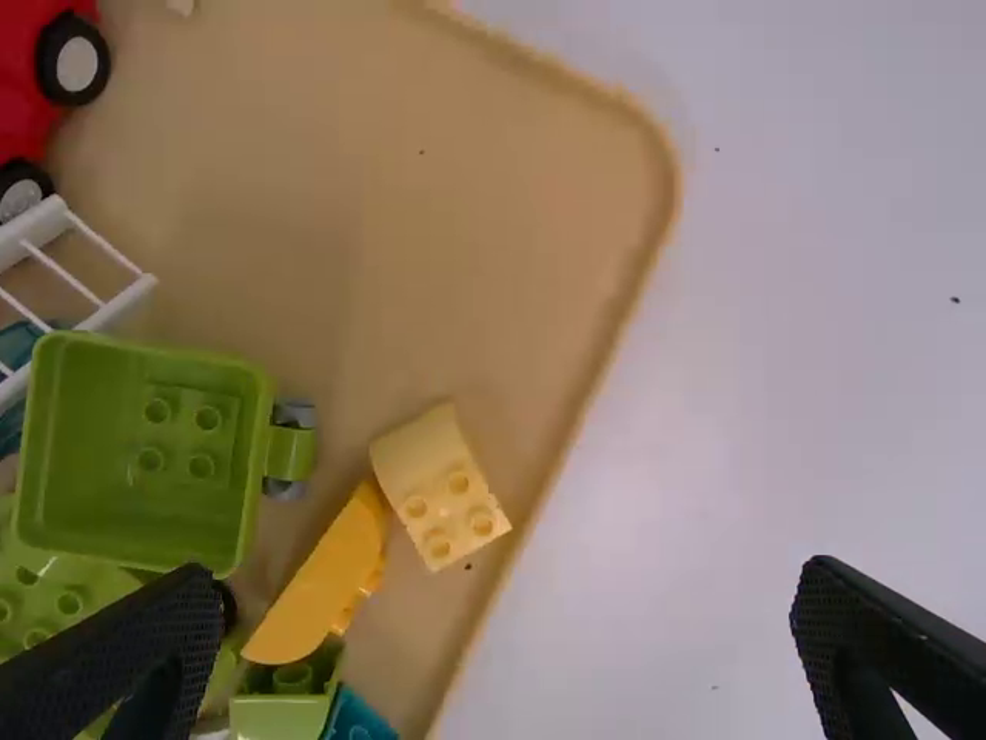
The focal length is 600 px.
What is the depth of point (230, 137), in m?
0.21
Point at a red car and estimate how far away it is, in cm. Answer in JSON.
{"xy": [31, 79], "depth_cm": 18.3}
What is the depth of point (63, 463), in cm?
17.9
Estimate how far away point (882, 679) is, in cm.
7.5
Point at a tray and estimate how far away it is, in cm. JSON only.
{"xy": [372, 202], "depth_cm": 21.3}
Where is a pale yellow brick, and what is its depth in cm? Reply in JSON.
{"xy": [439, 486], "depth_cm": 20.3}
